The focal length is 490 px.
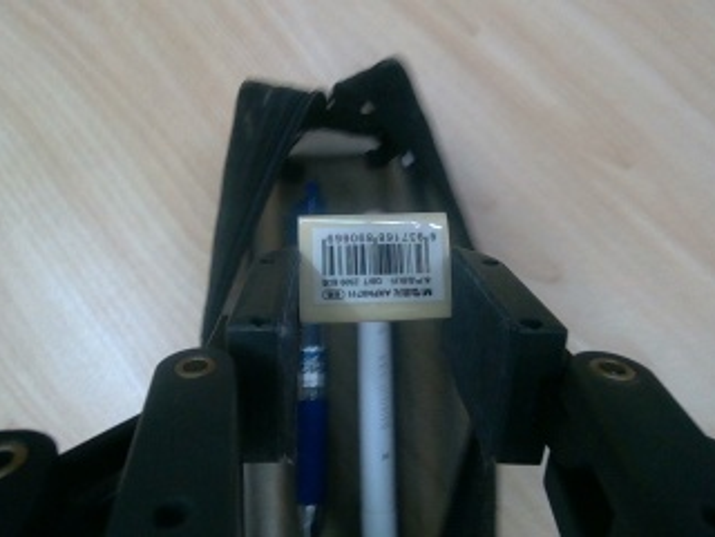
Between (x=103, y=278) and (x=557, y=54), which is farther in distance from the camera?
(x=557, y=54)

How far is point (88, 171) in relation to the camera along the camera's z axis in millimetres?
225

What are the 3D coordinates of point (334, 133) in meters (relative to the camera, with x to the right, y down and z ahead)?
(-0.010, -0.057, 0.204)

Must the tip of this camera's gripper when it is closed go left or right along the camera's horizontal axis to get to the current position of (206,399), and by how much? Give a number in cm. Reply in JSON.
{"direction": "left", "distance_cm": 2.1}

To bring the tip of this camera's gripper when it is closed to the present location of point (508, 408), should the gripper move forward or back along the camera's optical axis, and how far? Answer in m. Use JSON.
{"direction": "back", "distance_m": 0.037}

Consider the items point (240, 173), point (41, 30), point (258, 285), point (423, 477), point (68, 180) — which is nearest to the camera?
point (258, 285)

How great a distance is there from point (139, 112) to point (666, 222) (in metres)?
0.25

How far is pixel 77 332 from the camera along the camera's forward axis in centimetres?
20.6

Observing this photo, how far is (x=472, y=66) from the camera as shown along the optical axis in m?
0.24

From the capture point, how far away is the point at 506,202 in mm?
225

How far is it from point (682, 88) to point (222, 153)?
0.22 m

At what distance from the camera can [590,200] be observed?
0.743ft

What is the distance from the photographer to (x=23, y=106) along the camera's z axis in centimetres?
23.4

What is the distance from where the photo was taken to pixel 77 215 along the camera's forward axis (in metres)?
0.22

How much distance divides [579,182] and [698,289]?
6.7 cm

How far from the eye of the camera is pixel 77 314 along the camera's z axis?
0.21 metres

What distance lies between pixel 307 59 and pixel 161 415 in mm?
222

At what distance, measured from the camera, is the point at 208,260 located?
0.706ft

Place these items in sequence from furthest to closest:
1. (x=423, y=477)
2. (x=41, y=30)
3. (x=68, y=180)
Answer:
(x=41, y=30)
(x=68, y=180)
(x=423, y=477)

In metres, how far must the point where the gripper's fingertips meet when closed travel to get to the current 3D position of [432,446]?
0.11

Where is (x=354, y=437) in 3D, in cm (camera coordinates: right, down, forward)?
(-0.2, 6.8, 19.7)

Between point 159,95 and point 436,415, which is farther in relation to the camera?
point 159,95

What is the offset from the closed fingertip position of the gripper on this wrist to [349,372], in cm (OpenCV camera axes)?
(-0.5, 3.7, 9.0)

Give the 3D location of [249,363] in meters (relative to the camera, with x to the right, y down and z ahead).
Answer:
(-0.016, 0.014, 0.072)

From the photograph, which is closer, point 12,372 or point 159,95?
point 12,372

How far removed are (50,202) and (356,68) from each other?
0.16 meters

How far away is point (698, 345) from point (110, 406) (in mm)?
247
